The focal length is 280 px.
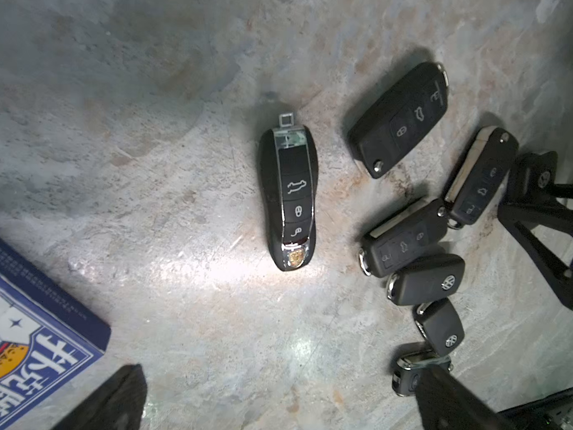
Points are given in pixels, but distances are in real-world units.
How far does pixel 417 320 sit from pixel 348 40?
8.01 inches

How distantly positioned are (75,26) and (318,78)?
0.11 m

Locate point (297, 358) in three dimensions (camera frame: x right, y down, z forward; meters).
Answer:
(0.008, 0.100, 0.208)

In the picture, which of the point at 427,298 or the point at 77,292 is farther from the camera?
the point at 427,298

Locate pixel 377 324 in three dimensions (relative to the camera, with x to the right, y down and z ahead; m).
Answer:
(0.073, 0.084, 0.229)

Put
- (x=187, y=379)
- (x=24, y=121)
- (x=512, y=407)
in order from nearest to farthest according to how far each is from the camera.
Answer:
(x=24, y=121), (x=187, y=379), (x=512, y=407)

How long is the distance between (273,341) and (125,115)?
0.511 ft

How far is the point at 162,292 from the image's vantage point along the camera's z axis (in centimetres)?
15.3

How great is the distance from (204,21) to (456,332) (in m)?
0.28

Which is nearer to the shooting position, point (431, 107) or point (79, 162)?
point (79, 162)

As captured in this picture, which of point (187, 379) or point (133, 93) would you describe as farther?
point (187, 379)

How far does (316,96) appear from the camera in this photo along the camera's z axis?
0.15 meters

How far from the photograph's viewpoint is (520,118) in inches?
8.24

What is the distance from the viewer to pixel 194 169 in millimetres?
138

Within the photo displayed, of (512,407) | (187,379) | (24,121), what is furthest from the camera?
(512,407)

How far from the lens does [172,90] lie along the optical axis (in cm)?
12.3

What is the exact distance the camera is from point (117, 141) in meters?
0.12

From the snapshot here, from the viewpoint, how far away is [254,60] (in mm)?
132

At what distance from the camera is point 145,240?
0.460 ft

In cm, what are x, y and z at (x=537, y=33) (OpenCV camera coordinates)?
(16.4, -11.1, 18.9)

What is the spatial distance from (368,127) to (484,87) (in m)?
0.10

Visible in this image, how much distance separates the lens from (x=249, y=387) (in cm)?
20.0

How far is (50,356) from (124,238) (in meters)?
0.06
